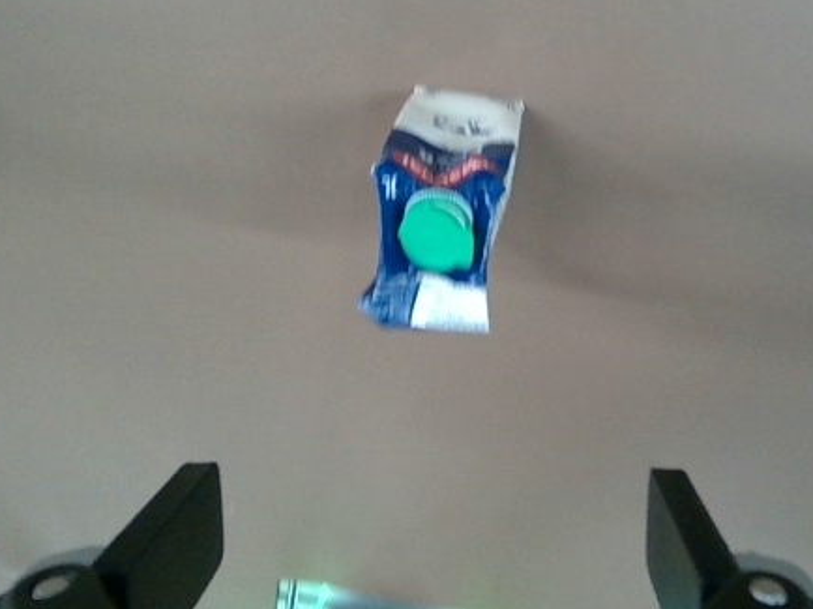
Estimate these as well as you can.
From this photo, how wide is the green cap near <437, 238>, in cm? The green cap near <437, 238>: about 3.3 centimetres.
